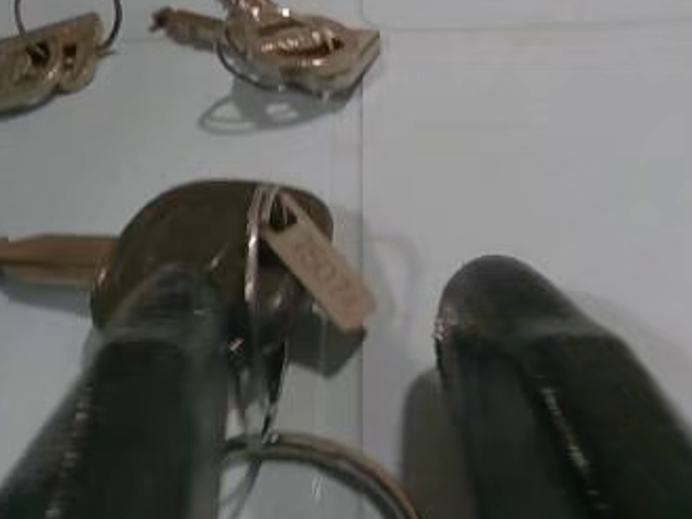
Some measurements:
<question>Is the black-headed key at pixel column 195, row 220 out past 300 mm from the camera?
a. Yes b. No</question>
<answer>b</answer>
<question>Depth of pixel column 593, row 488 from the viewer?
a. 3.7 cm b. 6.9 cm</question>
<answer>b</answer>
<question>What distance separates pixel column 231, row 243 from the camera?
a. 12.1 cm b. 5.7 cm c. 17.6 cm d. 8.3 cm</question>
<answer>a</answer>
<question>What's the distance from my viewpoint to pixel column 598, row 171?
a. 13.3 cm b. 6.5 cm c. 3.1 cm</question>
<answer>a</answer>
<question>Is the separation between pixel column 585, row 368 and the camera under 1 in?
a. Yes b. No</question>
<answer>b</answer>
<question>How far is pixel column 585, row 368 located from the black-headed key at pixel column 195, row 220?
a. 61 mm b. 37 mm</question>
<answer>a</answer>
